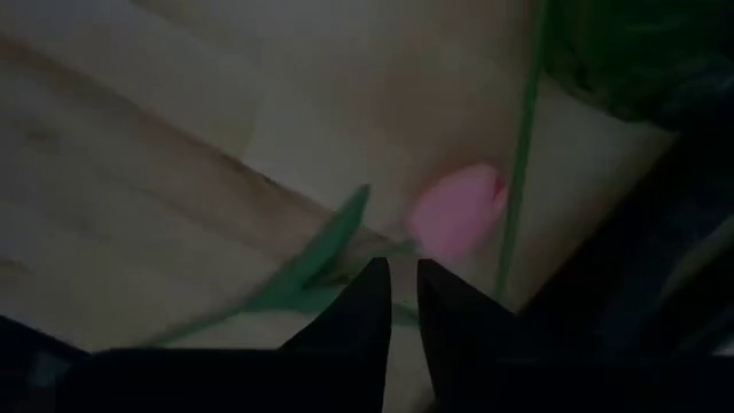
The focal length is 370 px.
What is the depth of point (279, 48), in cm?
15.8
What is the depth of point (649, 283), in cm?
15.7
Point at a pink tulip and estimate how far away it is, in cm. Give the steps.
Location: (460, 215)
Endpoints: (419, 245), (501, 179)
Size in pixels = sqrt((501 - 419)**2 + (245 - 179)**2) = 105 px
True size ~ 5.0 cm
Depth = focal length * true size / size in pixels = 370 * 5.0 / 105 = 17.6 cm
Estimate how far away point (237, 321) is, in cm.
23.2
